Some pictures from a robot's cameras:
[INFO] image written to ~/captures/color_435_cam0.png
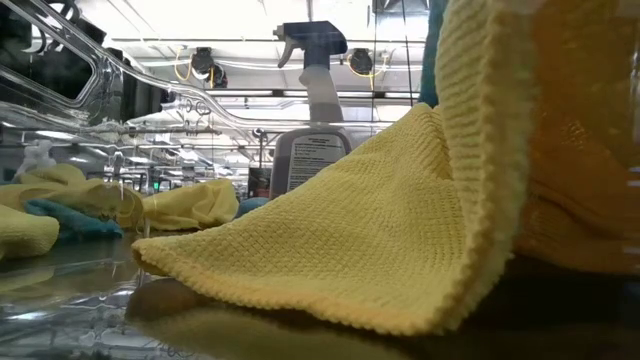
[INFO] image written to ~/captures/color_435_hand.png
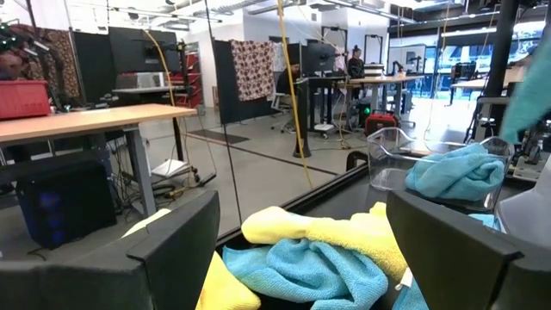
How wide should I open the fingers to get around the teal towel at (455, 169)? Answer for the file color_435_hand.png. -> 9.9 cm.
